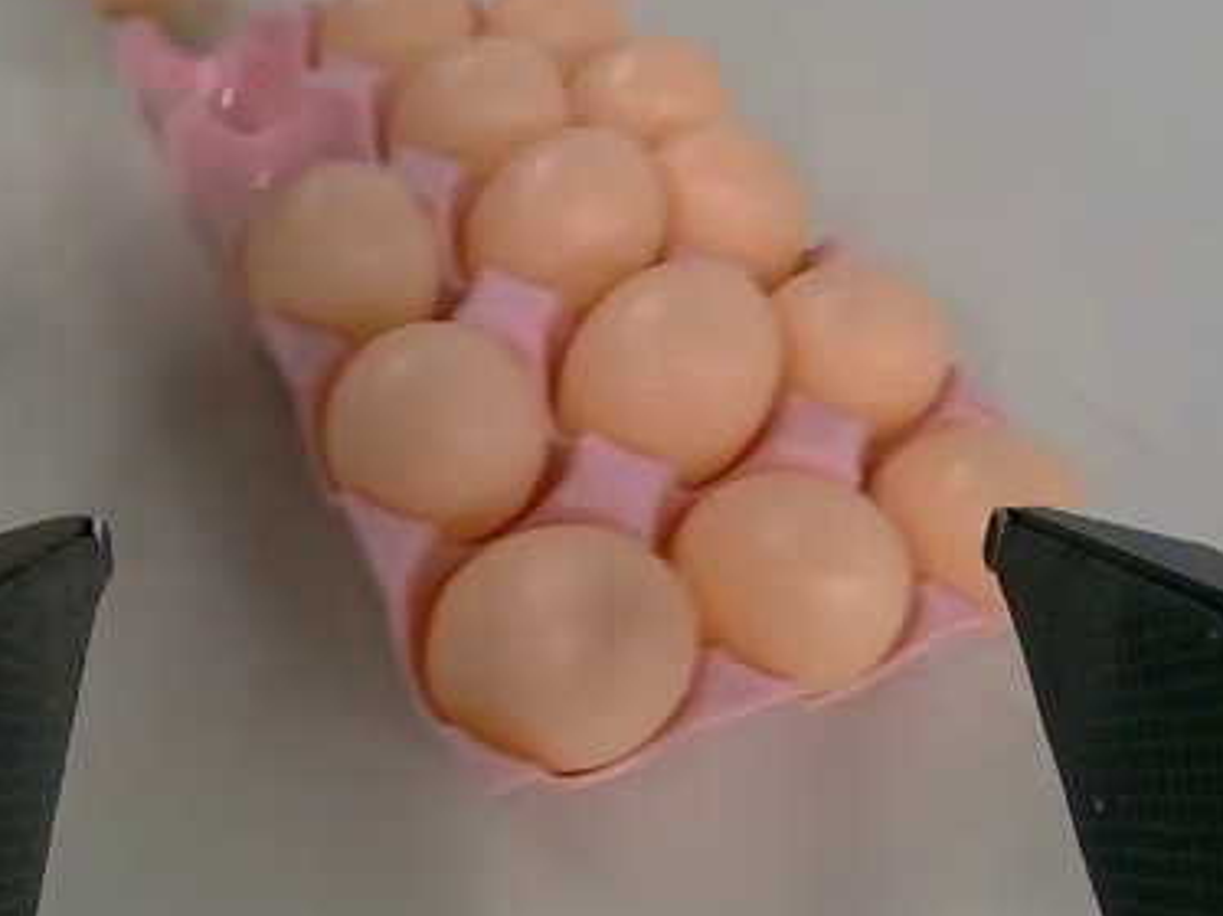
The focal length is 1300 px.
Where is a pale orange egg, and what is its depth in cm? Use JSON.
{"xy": [564, 633], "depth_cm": 19.8}
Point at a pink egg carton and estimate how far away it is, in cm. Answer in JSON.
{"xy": [243, 112], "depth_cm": 31.7}
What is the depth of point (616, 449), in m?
0.232
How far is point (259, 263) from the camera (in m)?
0.249
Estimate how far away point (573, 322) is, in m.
0.258
